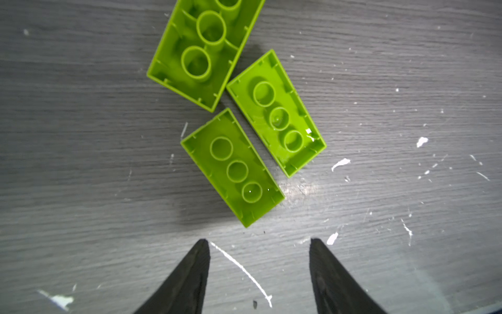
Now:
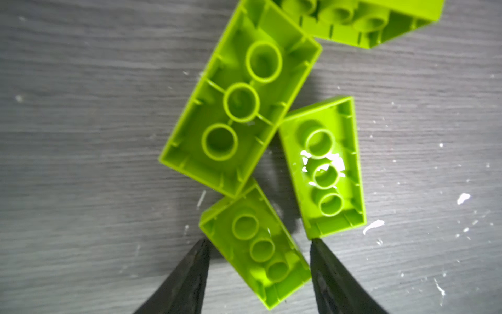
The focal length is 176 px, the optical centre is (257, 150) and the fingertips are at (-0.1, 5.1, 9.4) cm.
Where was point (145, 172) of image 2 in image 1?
[134, 102]
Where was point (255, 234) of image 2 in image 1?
[230, 156]
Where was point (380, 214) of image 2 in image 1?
[346, 153]
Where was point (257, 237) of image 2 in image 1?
[232, 159]
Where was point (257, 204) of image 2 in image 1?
[230, 128]
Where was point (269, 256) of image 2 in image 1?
[243, 177]
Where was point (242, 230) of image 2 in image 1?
[219, 153]
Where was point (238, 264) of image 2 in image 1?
[217, 183]
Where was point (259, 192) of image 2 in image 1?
[231, 115]
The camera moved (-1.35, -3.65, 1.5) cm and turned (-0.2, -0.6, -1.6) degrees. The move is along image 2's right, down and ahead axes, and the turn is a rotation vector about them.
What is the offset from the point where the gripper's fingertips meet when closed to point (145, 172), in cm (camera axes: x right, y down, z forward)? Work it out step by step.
Same point in image 1: (134, 102)
Lens distortion: small, but non-square pixels can throw off triangulation
Depth ≈ 8.3 cm
Right of the camera = (x - centre x) * depth / focal length = (145 - 257) * 8.3 / 176 = -5.3 cm
Down from the camera = (y - centre y) * depth / focal length = (172 - 150) * 8.3 / 176 = 1.0 cm
Offset = (right, down, depth) - fingertips = (-5.3, 1.0, 8.3) - (-0.1, 5.1, 9.4) = (-5.2, -4.1, -1.1) cm
Between the fingers? no
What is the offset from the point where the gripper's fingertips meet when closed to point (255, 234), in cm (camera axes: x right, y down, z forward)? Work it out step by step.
Same point in image 1: (230, 156)
Lens distortion: small
Without the rotation = (230, 156) rotated by (0.2, 0.6, 1.6) degrees = (232, 155)
Disparity in y = 155 - 234 = -79 px
Pixels from centre = 155 - 150 = 5 px
Depth = (focal length * move down - pixels from centre * move ahead) / disparity = (176 * (-3.65) - 5 * 1.5) / (-79) = (-642.4 - 7.5) / (-79) = -649.9 / (-79) = 8.2 cm
Right of the camera ≈ -0.1 cm
Down from the camera ≈ 3.7 cm
Offset = (right, down, depth) - fingertips = (-0.1, 3.7, 8.2) - (-0.1, 5.1, 9.4) = (0.0, -1.4, -1.2) cm
Between the fingers? maybe
